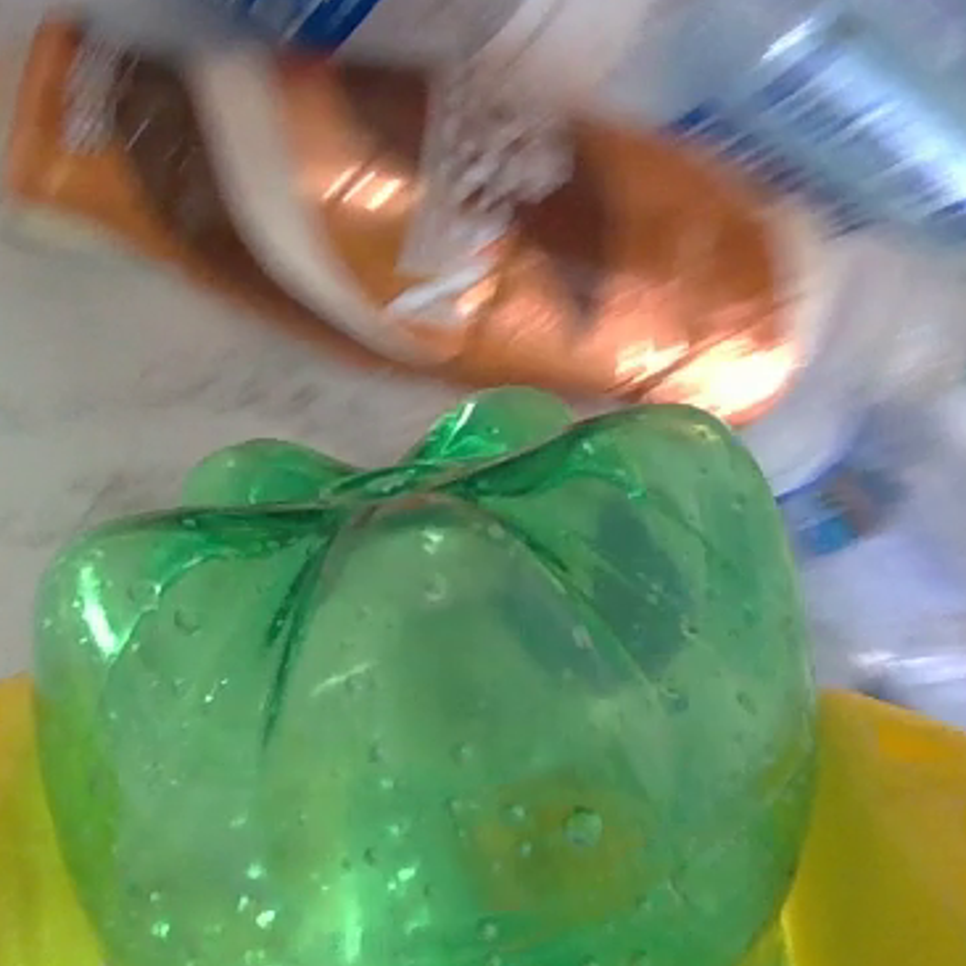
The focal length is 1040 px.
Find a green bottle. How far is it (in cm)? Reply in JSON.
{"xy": [426, 748], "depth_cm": 6.8}
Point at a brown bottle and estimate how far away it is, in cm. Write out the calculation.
Pixel: (291, 180)
Edge pixels: (288, 329), (352, 65)
Apparent size = √((352 − 288)² + (329 − 65)²) = 272 px
True size ≈ 4.3 cm
Distance from the camera = focal length × true size / apparent size = 1040 × 4.3 / 272 = 16.4 cm
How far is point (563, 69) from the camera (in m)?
0.189
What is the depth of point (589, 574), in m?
0.074
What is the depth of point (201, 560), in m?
0.073
